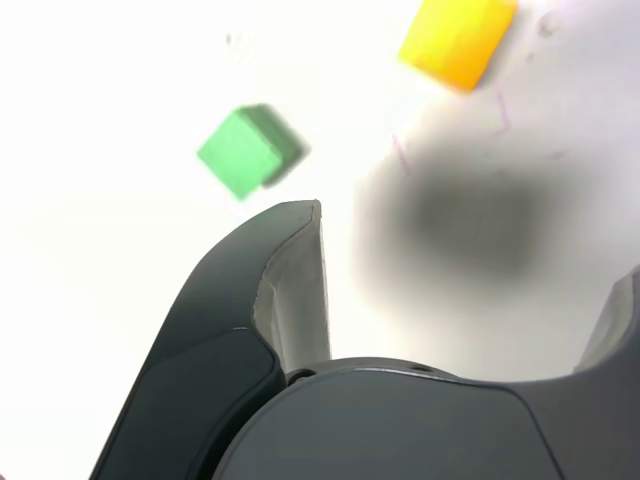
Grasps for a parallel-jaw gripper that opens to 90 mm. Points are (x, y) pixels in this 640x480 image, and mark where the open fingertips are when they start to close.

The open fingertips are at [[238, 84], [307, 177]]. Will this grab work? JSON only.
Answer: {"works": true}

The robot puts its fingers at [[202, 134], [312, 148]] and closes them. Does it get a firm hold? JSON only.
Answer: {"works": true}

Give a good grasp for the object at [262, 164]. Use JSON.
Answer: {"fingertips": [[217, 193], [304, 101]]}

